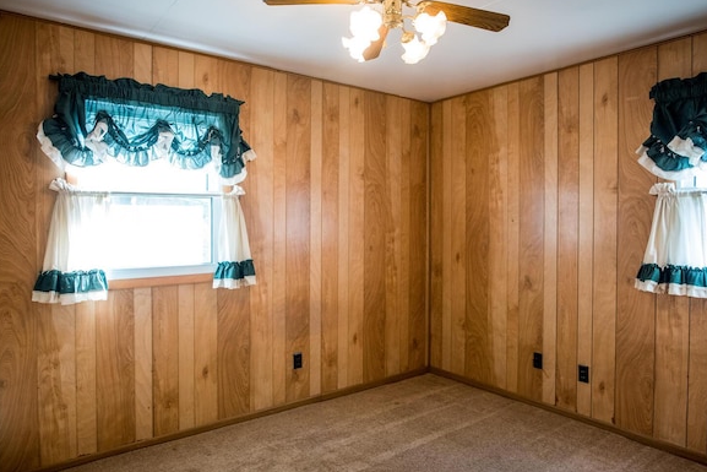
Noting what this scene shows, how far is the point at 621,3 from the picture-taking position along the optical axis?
7.30ft

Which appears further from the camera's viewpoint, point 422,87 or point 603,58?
point 422,87

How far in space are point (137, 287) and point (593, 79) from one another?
319cm

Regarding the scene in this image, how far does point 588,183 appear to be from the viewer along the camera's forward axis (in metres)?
3.07

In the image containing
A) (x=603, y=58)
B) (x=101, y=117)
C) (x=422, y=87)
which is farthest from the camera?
(x=422, y=87)

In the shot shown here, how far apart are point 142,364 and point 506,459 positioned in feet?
7.27

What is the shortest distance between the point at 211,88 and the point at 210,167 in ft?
1.74

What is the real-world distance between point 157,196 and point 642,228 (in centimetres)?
300

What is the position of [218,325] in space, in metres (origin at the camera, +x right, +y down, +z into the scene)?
(-0.89, 0.59, 3.04)

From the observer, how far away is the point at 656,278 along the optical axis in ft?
8.66

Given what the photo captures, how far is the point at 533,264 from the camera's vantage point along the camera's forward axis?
11.2 ft

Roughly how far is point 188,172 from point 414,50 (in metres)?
1.78

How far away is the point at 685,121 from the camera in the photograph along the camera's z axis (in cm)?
254

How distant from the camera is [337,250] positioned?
360 centimetres

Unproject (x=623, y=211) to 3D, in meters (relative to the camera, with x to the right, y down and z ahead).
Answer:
(1.72, -0.16, 2.90)

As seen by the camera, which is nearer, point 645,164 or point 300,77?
point 645,164

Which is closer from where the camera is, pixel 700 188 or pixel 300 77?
pixel 700 188

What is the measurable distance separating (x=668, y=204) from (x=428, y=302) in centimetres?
209

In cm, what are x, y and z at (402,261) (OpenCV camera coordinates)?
(43, 22, 401)

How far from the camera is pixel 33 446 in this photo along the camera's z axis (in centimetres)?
245

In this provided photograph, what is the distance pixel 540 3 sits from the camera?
223 centimetres

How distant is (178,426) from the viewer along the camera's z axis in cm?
291

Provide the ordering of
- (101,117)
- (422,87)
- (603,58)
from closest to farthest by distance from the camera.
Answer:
(101,117)
(603,58)
(422,87)
